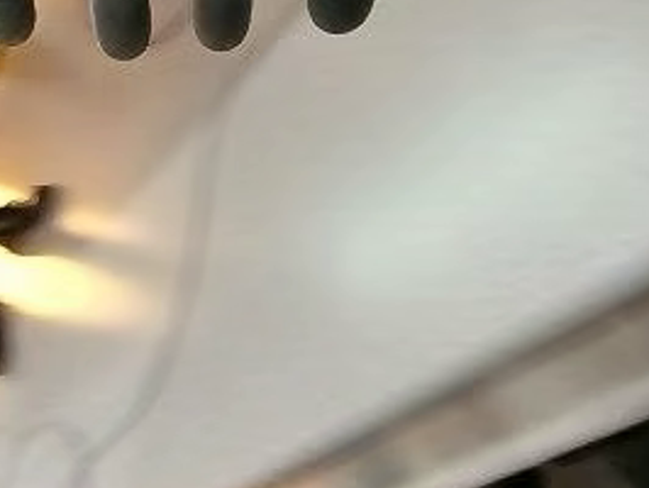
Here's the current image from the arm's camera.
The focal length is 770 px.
Question: What is the distance between the camera and the spot at 513,242? Tell me briefly.
Answer: Somewhere near 8.8 inches.

Question: If I'm looking through this camera, how far away is the spot at 496,235? Tell me briefly.
Answer: The depth is 8.9 inches.

Question: At what distance from the camera does the spot at 474,301 appear? Tell me briefly.
Answer: About 9.0 inches from the camera.

Question: Between the spot at 364,335 and the spot at 20,1, what's closest to the camera? Tell me briefly.
Answer: The spot at 20,1 is closer to the camera.

Question: how far the spot at 474,301 from the spot at 533,137
Tell me briefly.
Answer: About 1.8 inches, straight-line.

